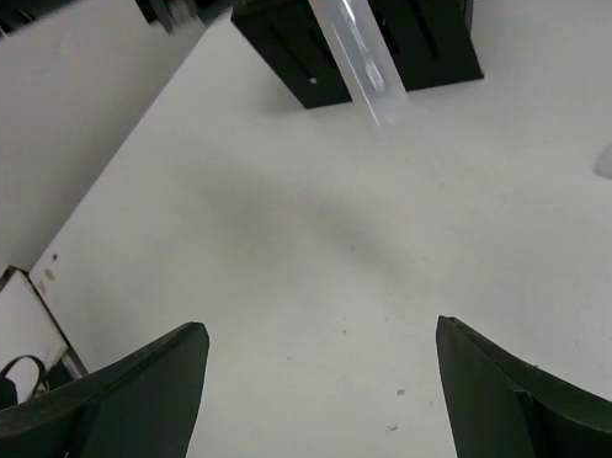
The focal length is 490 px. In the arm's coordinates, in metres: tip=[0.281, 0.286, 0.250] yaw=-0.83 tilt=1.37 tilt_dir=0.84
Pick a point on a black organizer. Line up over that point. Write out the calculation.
Black organizer: pixel (422, 5)
Going straight down, the gripper lands at: (482, 428)
Offset right in the picture ~ 0.022 m, ignoring height (the point only appears left of the landing spot because of the viewpoint)
Offset up in the picture ~ 0.288 m
Picture right, in the arm's axes = (cos(yaw), sin(yaw)) = (cos(-0.83), sin(-0.83)) = (0.675, -0.738)
Picture up, in the arm's axes = (-sin(yaw), cos(yaw)) = (0.738, 0.675)
Move = offset right * picture right + offset up * picture up = 0.022 * (0.675, -0.738) + 0.288 * (0.738, 0.675) = (0.227, 0.178) m
Target = tip + move = (0.281, 0.286) + (0.227, 0.178) = (0.508, 0.464) m
Distance to move = sqrt(0.227**2 + 0.178**2) = 0.288 m
Lined up already (within 0.02 m)? 0.288 >= 0.02, so no
